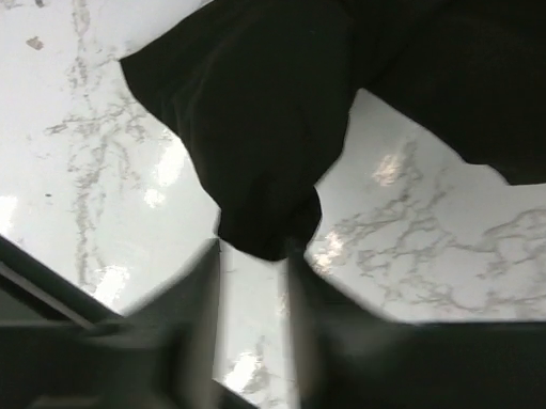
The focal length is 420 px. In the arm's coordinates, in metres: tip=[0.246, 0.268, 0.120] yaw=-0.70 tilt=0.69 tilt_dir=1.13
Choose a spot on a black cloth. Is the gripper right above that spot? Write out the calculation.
Black cloth: pixel (472, 32)
Spot straight below the gripper: (261, 236)
Offset right in the image ≈ 0.084 m
Offset up in the image ≈ 0.080 m
Image right, in the arm's axes = (cos(yaw), sin(yaw)) = (cos(-0.70), sin(-0.70)) = (0.765, -0.644)
Image up, in the arm's axes = (-sin(yaw), cos(yaw)) = (0.644, 0.765)
Move = offset right * image right + offset up * image up = 0.084 * (0.765, -0.644) + 0.080 * (0.644, 0.765) = (0.116, 0.007) m
Goal = tip + move = (0.246, 0.268) + (0.116, 0.007) = (0.362, 0.275) m
Length of the move = sqrt(0.116^2 + 0.007^2) = 0.116 m
Lined up (within 0.02 m)? 0.116 >= 0.02, so no
